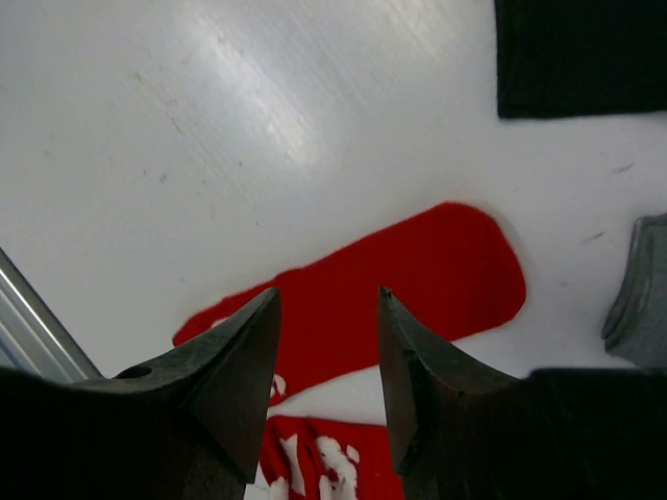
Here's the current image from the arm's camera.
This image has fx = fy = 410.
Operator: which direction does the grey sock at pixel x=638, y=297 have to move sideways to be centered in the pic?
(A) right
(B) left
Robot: B
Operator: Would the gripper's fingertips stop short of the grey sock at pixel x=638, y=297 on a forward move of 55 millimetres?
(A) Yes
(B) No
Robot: B
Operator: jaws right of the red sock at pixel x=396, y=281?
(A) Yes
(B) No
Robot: B
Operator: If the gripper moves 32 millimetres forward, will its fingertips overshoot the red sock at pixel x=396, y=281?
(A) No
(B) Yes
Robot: A
